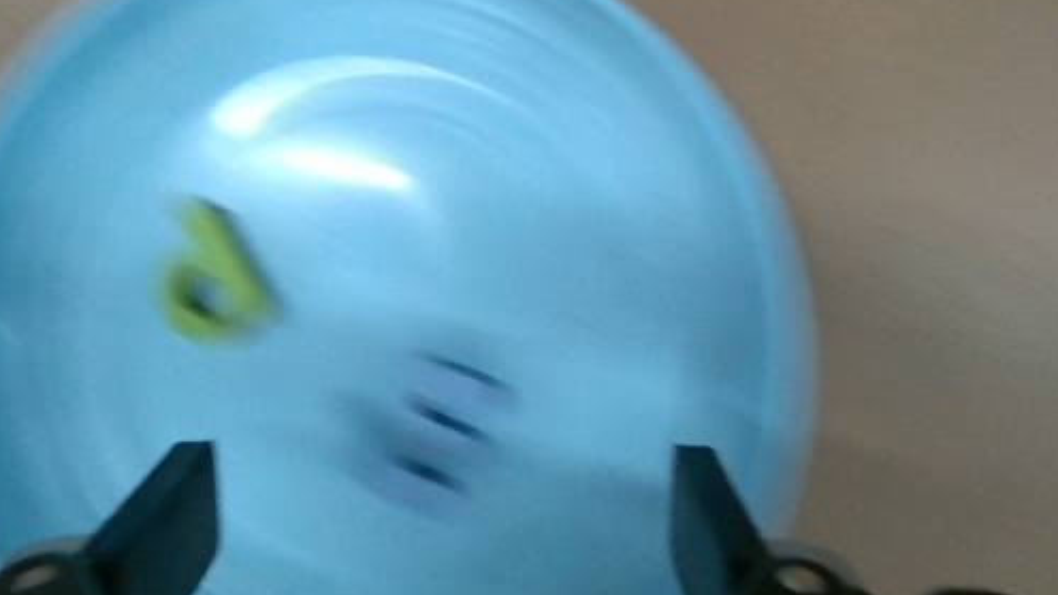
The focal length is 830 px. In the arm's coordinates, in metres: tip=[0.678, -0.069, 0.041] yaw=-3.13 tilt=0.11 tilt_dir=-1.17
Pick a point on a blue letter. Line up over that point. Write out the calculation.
Blue letter: at (438, 419)
Going straight down, the gripper lands at: (460, 439)
Gap right in the picture ≈ -0.005 m
Gap up in the picture ≈ 0.005 m
Picture right, in the arm's axes = (cos(yaw), sin(yaw)) = (cos(-3.13), sin(-3.13)) = (-1.000, -0.012)
Picture up, in the arm's axes = (-sin(yaw), cos(yaw)) = (0.012, -1.000)
Move = gap right × picture right + gap up × picture up = -0.005 × (-1.000, -0.012) + 0.005 × (0.012, -1.000) = (0.005, -0.005) m
Goal = tip + move = (0.678, -0.069) + (0.005, -0.005) = (0.683, -0.074) m
Length of the move = √(0.005² + (-0.005)²) = 0.007 m
Lined up already (within 0.02 m)? 0.007 < 0.02, so yes
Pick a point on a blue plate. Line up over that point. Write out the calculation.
Blue plate: at (658, 154)
Going straight down, the gripper lands at: (460, 439)
Gap right in the picture ≈ 0.049 m
Gap up in the picture ≈ 0.068 m
Picture right, in the arm's axes = (cos(yaw), sin(yaw)) = (cos(-3.13), sin(-3.13)) = (-1.000, -0.012)
Picture up, in the arm's axes = (-sin(yaw), cos(yaw)) = (0.012, -1.000)
Move = gap right × picture right + gap up × picture up = 0.049 × (-1.000, -0.012) + 0.068 × (0.012, -1.000) = (-0.048, -0.069) m
Goal = tip + move = (0.678, -0.069) + (-0.048, -0.069) = (0.630, -0.138) m
Length of the move = √((-0.048)² + (-0.069)²) = 0.084 m
Lined up already (within 0.02 m)? 0.084 ≥ 0.02, so no
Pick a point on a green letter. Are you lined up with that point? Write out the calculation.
Green letter: at (212, 280)
Going straight down, the gripper lands at: (460, 439)
Gap right in the picture ≈ -0.061 m
Gap up in the picture ≈ 0.041 m
Picture right, in the arm's axes = (cos(yaw), sin(yaw)) = (cos(-3.13), sin(-3.13)) = (-1.000, -0.012)
Picture up, in the arm's axes = (-sin(yaw), cos(yaw)) = (0.012, -1.000)
Move = gap right × picture right + gap up × picture up = -0.061 × (-1.000, -0.012) + 0.041 × (0.012, -1.000) = (0.061, -0.040) m
Goal = tip + move = (0.678, -0.069) + (0.061, -0.040) = (0.739, -0.109) m
Length of the move = √(0.061² + (-0.040)²) = 0.073 m
Lined up (within 0.02 m)? 0.073 ≥ 0.02, so no
